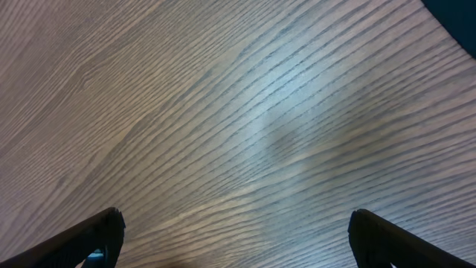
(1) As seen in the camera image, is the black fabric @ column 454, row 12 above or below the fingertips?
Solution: above
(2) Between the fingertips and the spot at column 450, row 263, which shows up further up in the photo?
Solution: the fingertips
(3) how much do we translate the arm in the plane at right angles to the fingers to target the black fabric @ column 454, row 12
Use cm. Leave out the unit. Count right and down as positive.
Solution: 16, -8
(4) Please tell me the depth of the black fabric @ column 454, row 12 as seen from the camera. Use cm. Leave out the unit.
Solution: 18
